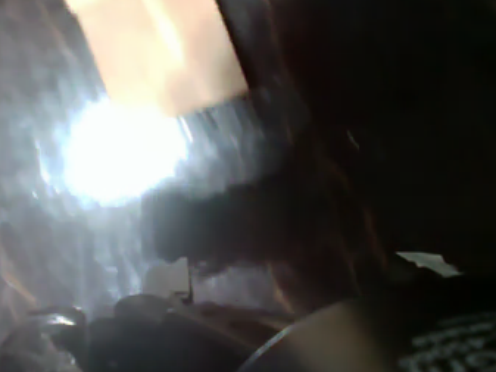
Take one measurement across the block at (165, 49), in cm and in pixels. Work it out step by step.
Real span ≈ 4.8 cm
Endpoints: (101, 74), (224, 27)
Span in pixels = sqrt((224 - 101)^2 + (74 - 27)^2) = 132 px
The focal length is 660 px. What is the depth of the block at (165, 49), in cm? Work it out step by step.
Distance = focal length * real span / span in pixels = 660 * 4.8 / 132 = 24.0 cm
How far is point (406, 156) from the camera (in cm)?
28.7
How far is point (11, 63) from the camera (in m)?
0.292
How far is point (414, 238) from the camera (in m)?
0.287
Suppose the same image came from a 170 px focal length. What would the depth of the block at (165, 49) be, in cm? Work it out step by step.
Distance = focal length * real span / span in pixels = 170 * 4.8 / 132 = 6.2 cm
